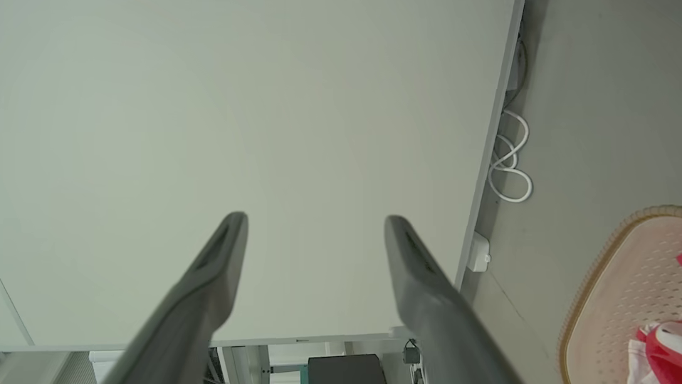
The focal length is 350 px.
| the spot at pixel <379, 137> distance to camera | 0.74 metres |
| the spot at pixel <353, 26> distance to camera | 0.65 metres |
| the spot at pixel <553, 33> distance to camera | 0.68 metres |
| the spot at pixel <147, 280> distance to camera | 0.82 metres |
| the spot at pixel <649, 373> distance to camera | 0.39 metres |
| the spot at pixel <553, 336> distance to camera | 0.69 metres |
